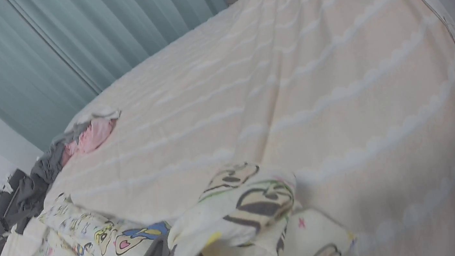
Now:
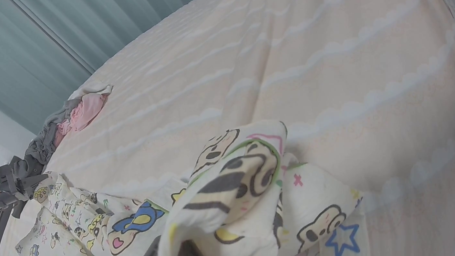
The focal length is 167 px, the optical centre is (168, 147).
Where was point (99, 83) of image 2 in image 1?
[108, 107]
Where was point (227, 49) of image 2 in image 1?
[236, 86]
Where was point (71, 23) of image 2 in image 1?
[80, 43]
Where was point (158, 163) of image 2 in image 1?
[171, 199]
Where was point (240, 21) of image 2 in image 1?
[248, 56]
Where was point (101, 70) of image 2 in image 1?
[108, 92]
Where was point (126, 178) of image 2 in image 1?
[139, 211]
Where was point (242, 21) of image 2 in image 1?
[249, 56]
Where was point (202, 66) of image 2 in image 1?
[212, 102]
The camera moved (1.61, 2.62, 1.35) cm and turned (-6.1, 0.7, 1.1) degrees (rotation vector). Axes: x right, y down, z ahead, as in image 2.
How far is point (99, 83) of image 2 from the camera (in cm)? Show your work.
Match in image 1: (108, 107)
Lens distortion: too large to triangulate
Estimated depth ≈ 58.3 cm
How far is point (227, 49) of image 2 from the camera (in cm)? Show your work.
Match in image 1: (236, 86)
Lens distortion: too large to triangulate
Estimated depth ≈ 25.5 cm
